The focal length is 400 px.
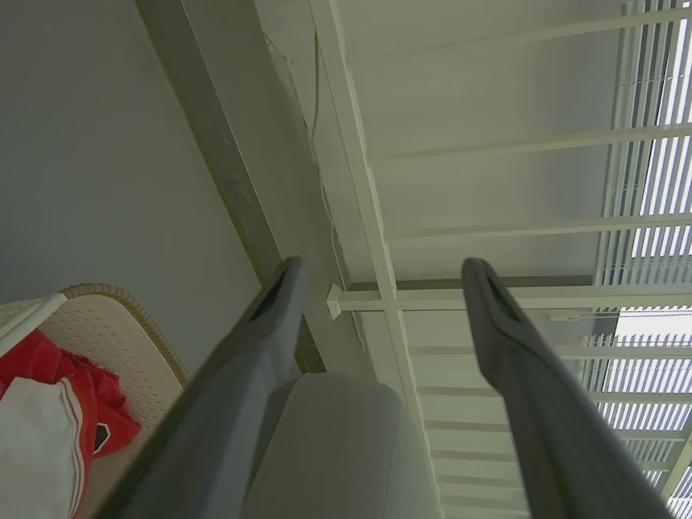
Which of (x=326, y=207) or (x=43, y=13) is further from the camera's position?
(x=326, y=207)

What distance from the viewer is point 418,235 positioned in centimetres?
87.6

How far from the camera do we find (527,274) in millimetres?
1137

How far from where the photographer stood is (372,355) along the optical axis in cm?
139.4

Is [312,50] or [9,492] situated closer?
[9,492]

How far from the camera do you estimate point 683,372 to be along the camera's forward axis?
0.985m

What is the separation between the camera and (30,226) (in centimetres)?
43.2

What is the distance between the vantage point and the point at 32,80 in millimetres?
434

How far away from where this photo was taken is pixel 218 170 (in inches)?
28.05

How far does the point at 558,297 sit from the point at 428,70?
0.608 meters

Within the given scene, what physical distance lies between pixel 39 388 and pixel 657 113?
102.9cm

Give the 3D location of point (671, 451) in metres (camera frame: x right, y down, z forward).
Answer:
(1.014, 0.602, 1.139)

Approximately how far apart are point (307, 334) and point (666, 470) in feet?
4.143

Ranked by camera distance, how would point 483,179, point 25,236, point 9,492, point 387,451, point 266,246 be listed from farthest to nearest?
point 483,179
point 266,246
point 387,451
point 25,236
point 9,492

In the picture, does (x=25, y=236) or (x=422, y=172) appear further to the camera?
(x=422, y=172)

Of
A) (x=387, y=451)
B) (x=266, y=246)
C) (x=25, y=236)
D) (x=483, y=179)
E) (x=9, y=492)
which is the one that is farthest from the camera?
(x=483, y=179)

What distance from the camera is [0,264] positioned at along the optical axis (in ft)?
1.323

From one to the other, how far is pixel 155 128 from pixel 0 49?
0.709ft

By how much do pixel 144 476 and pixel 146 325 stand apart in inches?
15.14

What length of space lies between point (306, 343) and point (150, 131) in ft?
1.857

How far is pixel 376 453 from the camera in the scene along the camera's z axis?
0.636m

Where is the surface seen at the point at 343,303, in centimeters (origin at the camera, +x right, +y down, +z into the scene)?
(-0.5, 11.6, 104.5)

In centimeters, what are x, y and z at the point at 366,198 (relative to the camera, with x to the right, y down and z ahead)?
(4.3, -13.0, 82.1)
